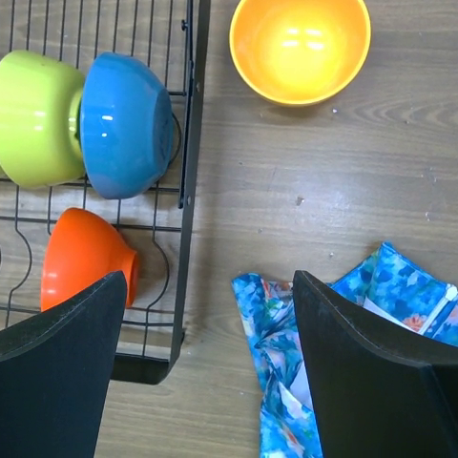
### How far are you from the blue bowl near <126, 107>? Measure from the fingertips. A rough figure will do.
165 millimeters.

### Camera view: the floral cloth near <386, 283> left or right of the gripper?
Right.

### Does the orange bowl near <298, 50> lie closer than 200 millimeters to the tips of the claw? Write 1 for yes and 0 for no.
0

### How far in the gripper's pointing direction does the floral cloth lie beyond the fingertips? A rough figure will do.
84 millimeters.

